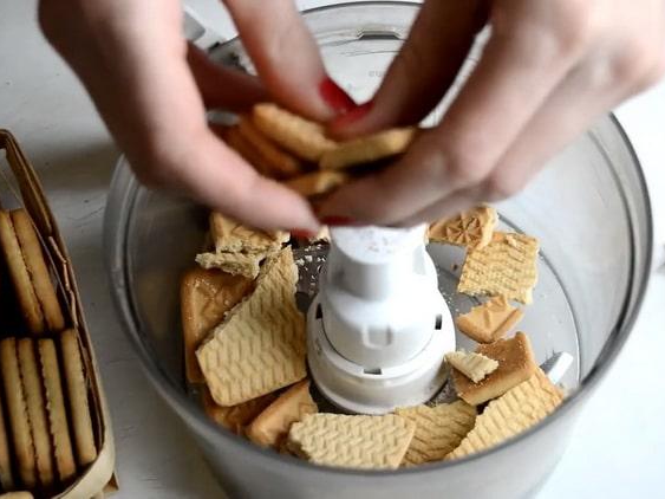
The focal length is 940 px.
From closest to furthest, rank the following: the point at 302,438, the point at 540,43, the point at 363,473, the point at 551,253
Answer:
the point at 540,43 < the point at 363,473 < the point at 302,438 < the point at 551,253

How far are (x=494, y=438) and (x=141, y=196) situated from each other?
0.79ft

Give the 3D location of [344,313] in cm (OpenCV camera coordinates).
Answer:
(1, 3, 47)

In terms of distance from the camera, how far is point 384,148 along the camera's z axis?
0.31 metres

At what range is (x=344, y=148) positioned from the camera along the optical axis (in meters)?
0.32

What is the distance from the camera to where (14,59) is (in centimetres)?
66

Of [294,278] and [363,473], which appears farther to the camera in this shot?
[294,278]

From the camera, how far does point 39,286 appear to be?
0.49m

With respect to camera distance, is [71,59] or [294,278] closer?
[71,59]

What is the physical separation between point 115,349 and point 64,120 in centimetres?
17

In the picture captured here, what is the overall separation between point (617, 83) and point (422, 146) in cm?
7

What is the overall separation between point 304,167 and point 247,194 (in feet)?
0.14

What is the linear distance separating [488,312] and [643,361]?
10cm

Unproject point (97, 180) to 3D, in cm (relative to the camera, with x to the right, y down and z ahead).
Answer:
(-15, -4, 62)

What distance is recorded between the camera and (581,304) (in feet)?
1.93

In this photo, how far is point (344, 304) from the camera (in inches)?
18.7

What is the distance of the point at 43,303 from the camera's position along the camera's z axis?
49cm

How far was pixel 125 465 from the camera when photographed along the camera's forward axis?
521 mm

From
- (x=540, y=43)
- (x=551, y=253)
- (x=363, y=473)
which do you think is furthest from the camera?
(x=551, y=253)

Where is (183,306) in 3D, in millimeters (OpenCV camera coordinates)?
(-84, 32, 536)

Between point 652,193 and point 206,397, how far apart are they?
31 cm

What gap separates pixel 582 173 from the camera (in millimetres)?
583

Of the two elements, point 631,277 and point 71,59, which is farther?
point 631,277
